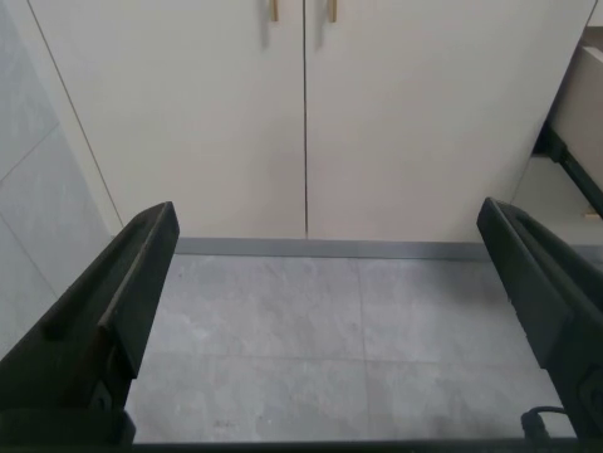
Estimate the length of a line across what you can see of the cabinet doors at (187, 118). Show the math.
True span ≈ 36.6 cm
Edges: (76, 118), (304, 118)
Span in the image = 304 - 76 = 228 px
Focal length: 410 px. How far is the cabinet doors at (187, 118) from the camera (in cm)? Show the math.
Depth = focal length · true span / span in the image = 410 · 36.6 / 228 = 65.8 cm
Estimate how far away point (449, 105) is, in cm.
60.7
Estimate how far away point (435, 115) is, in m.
0.620
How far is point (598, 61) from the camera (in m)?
0.513
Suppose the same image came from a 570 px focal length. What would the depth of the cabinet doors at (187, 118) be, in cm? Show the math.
Depth = focal length · true span / span in the image = 570 · 36.6 / 228 = 91.5 cm
